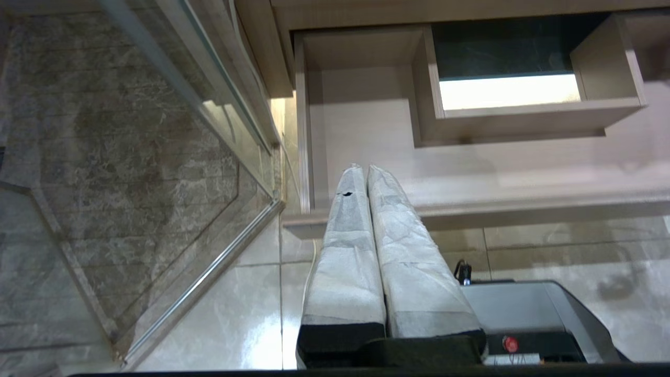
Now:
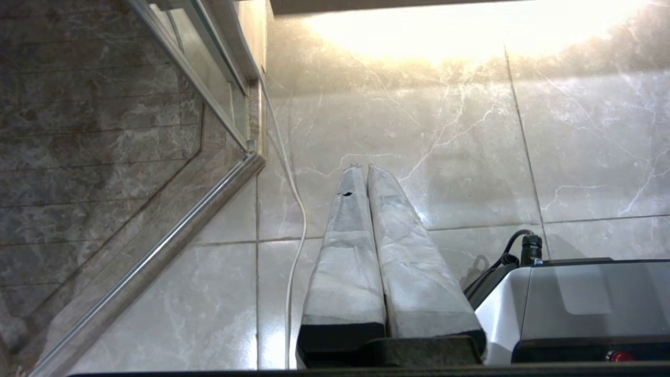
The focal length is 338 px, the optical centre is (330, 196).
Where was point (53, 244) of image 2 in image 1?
[133, 265]
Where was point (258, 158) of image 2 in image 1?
[281, 203]
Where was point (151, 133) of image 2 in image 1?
[200, 182]
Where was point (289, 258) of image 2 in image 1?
[303, 275]
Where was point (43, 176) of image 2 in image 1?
[122, 215]
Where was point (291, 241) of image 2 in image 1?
[305, 263]
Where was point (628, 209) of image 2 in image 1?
[548, 240]
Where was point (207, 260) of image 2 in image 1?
[244, 277]
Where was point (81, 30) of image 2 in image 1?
[144, 100]
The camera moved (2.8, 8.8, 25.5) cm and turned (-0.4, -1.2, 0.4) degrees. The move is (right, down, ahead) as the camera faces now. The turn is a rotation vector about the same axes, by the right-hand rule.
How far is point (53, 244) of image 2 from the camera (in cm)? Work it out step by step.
In image 1: (133, 265)
Lens distortion: small
Without the rotation = (133, 265) rotated by (0.4, 1.2, -0.4) degrees = (143, 263)
Disparity in x = 143 - 53 = 90 px
Pixels from centre = 143 - 330 = -187 px
Depth = (focal length * move right - pixels from centre * move ahead) / disparity = (338 * 2.8 - (-187) * 25.5) / 90 = (946.4 - (-4768.5)) / 90 = 5714.9 / 90 = 63.5 cm
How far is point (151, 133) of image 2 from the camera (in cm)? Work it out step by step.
In image 1: (200, 182)
Lens distortion: small
Without the rotation = (200, 182) rotated by (0.4, 1.2, -0.4) degrees = (208, 181)
Disparity in x = 208 - 151 = 57 px
Pixels from centre = 208 - 330 = -122 px
Depth = (focal length * move right - pixels from centre * move ahead) / disparity = (338 * 2.8 - (-122) * 25.5) / 57 = (946.4 - (-3111)) / 57 = 4057.4 / 57 = 71.2 cm
